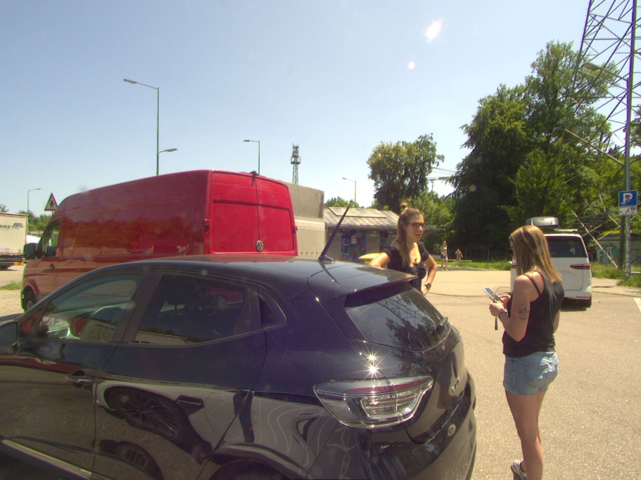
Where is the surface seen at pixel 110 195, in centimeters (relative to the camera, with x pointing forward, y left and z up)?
(643, 341, 69)

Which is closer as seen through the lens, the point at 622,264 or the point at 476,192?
the point at 622,264

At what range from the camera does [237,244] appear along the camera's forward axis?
17.2 feet

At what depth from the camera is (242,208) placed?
5338mm

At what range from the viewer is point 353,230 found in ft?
91.9

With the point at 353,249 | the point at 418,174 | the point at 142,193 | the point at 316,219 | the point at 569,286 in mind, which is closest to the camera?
the point at 569,286

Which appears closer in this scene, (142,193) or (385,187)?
(142,193)

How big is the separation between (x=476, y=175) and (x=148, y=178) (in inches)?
1912

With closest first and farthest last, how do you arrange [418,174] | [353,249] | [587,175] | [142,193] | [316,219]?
[142,193]
[316,219]
[353,249]
[587,175]
[418,174]

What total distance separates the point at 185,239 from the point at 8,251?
102 ft

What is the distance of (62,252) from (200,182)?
4006 mm

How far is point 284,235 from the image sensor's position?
5957 mm

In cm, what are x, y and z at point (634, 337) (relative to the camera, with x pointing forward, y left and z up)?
(656, -532, -160)

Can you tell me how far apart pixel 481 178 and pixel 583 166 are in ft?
42.8

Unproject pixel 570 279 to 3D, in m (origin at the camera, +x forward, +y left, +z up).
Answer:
(2.24, -1.44, -0.22)

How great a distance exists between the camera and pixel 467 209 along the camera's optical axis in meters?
49.8

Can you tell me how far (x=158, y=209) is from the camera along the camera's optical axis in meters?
5.50

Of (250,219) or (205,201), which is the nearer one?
(205,201)

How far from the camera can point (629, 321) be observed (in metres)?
8.04

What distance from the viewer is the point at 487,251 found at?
167 feet

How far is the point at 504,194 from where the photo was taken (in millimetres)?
51562

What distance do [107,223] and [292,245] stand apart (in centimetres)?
302

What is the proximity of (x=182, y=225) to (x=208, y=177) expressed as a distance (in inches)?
27.4
